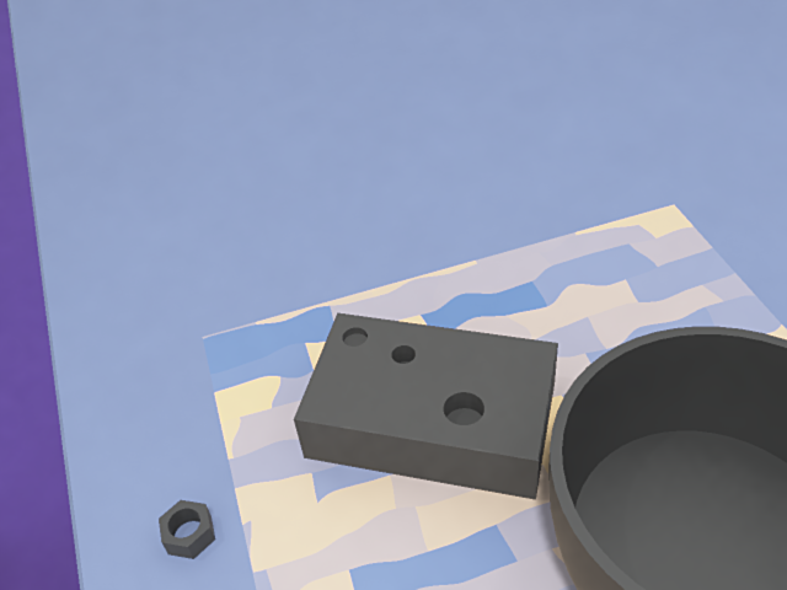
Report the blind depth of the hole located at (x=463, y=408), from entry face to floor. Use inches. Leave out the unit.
0.4
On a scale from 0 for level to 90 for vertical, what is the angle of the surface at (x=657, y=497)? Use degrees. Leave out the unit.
0
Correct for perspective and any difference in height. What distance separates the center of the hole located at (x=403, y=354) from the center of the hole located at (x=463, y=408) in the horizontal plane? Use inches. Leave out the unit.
1.5
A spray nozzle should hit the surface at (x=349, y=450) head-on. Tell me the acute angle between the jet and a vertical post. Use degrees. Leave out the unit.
90
